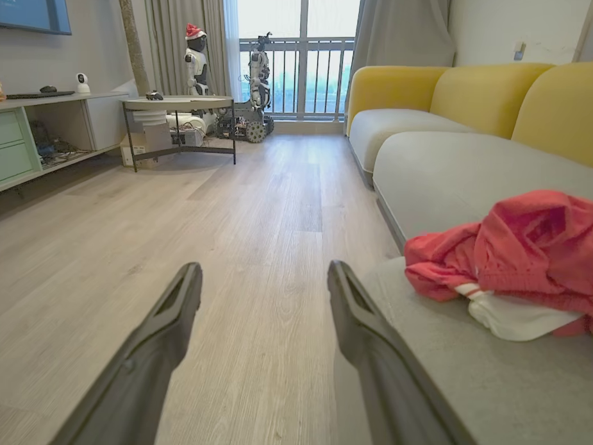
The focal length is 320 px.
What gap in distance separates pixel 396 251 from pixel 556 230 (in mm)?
947

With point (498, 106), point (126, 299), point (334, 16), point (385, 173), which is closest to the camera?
point (126, 299)

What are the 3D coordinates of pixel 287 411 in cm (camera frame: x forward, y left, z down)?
(63.7, 1.8, 37.8)

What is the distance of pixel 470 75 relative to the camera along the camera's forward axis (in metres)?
2.00

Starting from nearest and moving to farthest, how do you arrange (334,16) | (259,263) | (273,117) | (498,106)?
(259,263) → (498,106) → (334,16) → (273,117)

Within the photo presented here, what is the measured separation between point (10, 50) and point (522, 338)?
2.57 meters

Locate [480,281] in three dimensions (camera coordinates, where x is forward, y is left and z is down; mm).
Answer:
(334, -180, 59)

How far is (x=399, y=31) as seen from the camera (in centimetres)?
308.6

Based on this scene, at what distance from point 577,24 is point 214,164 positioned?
2.17 metres

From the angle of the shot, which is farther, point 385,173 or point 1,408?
point 385,173

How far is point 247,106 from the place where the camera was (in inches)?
124.26

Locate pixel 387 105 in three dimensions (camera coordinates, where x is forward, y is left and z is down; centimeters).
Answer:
(269.5, -73.8, -95.6)

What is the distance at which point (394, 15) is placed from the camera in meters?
3.06

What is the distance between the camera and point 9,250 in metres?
1.16

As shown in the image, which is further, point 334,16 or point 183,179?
point 334,16

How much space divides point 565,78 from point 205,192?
1.66 metres

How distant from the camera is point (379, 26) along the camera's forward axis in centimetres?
313.3

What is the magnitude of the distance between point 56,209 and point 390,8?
10.662 ft

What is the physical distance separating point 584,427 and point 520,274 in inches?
4.71

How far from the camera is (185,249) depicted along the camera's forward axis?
1201mm

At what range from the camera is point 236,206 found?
1619mm

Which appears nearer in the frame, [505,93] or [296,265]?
[296,265]

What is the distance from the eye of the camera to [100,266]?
107.6 centimetres
